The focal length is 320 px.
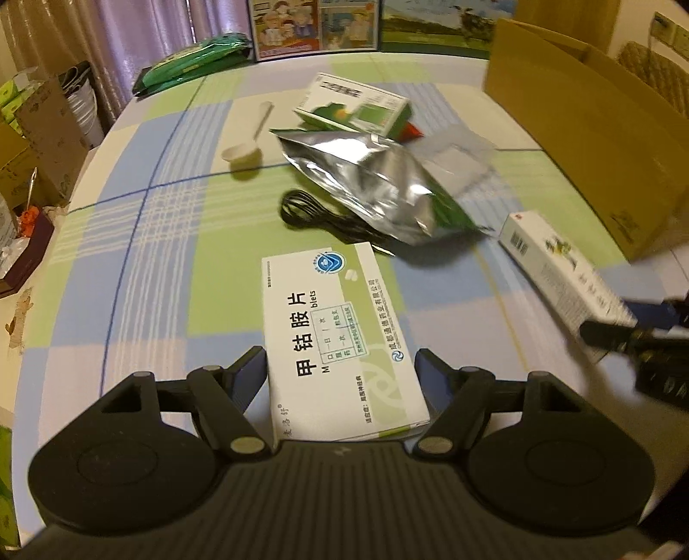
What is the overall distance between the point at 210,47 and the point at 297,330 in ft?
1.75

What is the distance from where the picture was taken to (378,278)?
163 millimetres

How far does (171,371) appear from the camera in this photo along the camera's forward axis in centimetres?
18.4

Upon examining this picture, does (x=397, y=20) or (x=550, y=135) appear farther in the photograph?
(x=397, y=20)

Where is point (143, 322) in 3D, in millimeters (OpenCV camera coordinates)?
(-147, 34, 204)

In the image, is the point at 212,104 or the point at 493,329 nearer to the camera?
the point at 493,329

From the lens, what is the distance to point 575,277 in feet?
0.56

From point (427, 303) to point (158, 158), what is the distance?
33.0 centimetres

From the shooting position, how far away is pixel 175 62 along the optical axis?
406 millimetres

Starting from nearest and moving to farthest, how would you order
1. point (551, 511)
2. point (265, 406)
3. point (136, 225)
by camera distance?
point (551, 511) < point (265, 406) < point (136, 225)

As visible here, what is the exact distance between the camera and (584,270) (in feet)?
0.57

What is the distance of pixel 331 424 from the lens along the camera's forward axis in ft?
0.40

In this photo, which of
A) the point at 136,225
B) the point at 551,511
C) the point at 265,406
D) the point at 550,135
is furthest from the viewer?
the point at 550,135

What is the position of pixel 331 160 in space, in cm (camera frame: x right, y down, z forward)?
(-0.8, -9.2, 24.6)

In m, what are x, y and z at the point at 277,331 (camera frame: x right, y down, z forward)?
(-0.030, 0.026, 0.146)

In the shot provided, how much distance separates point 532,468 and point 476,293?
18.0 centimetres

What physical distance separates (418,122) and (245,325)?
29.5cm

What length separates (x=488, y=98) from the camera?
0.39m

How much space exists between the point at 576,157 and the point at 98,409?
0.42m

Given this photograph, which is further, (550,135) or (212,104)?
(212,104)

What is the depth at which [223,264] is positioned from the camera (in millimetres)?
232

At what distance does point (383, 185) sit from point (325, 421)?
0.561 ft

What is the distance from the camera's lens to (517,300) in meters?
0.21
